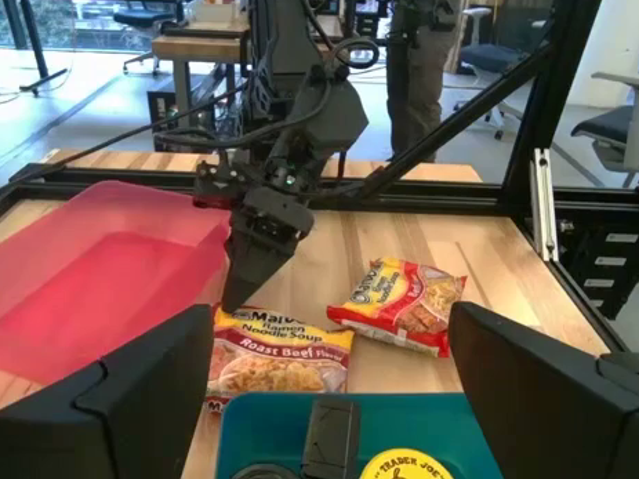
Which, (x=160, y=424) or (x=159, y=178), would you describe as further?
(x=159, y=178)

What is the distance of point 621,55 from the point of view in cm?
366.7

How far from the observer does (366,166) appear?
30.78 inches

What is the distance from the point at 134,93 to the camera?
3.889 meters

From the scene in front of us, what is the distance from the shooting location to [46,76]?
391.3cm

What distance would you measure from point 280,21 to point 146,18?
4.069 meters

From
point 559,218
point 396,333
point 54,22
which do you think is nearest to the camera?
point 396,333

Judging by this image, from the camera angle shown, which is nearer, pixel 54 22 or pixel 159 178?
pixel 159 178

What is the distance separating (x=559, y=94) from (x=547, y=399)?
1.978 feet

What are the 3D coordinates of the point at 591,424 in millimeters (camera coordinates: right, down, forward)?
(39, 27, 65)

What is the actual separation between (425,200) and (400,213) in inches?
1.56

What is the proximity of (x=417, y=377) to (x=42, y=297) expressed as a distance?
1.287 ft

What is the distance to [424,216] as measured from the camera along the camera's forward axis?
661 millimetres

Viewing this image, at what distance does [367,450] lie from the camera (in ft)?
1.061

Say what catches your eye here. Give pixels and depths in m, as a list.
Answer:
- roast beef packet [267, 355]: 0.353 m

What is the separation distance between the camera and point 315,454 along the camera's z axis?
0.812 feet

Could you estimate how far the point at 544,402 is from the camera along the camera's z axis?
75 mm

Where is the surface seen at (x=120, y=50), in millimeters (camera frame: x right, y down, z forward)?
(-1946, -1849, 4284)
